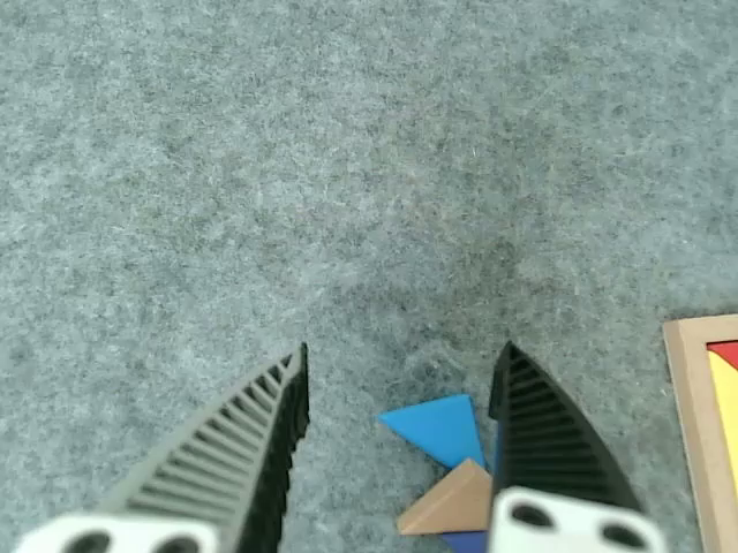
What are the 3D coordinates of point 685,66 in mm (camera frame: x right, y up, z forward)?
(135, 90, 221)

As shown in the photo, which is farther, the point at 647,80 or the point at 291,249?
the point at 647,80

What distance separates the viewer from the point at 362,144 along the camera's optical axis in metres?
0.205

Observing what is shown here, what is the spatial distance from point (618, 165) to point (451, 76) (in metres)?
0.076

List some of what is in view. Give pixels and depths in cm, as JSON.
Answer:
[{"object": "light blue triangle", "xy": [438, 427], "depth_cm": 18.1}, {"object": "tan triangle", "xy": [456, 509], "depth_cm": 17.4}]

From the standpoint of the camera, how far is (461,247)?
7.87 inches

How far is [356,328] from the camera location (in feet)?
0.627

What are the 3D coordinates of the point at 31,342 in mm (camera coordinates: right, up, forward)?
(-118, -23, 184)

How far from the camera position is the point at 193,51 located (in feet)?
0.682

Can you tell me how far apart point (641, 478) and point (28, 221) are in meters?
0.242

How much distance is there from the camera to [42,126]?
19.9 cm

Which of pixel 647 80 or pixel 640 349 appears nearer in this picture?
pixel 640 349

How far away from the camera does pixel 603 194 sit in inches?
8.18

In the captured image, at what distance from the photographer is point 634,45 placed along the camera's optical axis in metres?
0.221

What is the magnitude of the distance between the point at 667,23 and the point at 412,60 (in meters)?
0.113

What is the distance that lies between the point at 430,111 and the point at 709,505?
0.584ft

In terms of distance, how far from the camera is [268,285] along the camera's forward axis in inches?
7.57
